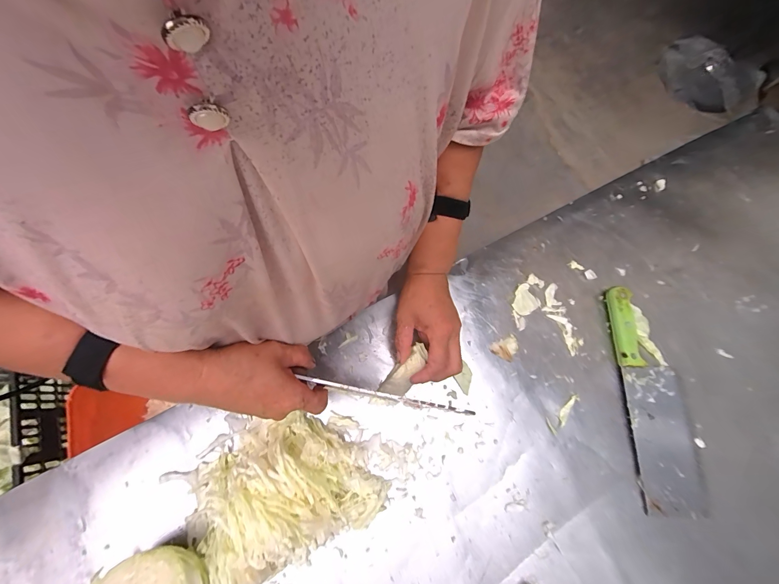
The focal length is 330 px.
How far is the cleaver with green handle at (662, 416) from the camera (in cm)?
44.2
